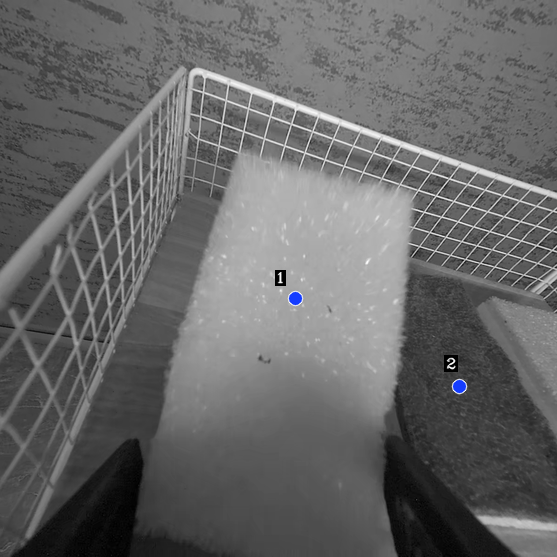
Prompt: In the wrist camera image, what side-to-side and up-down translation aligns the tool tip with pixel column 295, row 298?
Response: right 0.012 m and up 0.040 m

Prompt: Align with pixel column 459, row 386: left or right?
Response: right

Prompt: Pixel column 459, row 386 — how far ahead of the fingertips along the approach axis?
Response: 0.039 m

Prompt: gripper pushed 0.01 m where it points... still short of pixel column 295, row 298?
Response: yes

